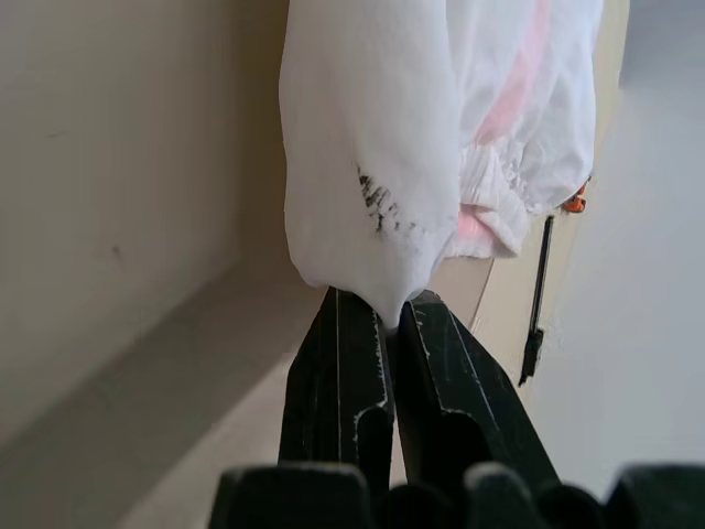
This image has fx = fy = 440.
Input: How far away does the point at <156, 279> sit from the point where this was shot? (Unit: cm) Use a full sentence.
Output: Measured from the camera, the point at <156, 279> is 8.3cm away.
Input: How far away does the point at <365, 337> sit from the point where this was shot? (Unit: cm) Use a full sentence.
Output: Measured from the camera, the point at <365, 337> is 6.6cm away.
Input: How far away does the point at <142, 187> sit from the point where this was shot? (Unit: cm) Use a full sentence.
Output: Measured from the camera, the point at <142, 187> is 7.6cm away.
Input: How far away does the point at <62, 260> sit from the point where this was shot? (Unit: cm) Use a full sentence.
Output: Measured from the camera, the point at <62, 260> is 6.8cm away.
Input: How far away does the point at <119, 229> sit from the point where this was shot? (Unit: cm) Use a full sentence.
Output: Measured from the camera, the point at <119, 229> is 7.5cm away.
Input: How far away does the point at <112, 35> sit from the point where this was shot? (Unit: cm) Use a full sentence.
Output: Measured from the camera, the point at <112, 35> is 6.8cm away.
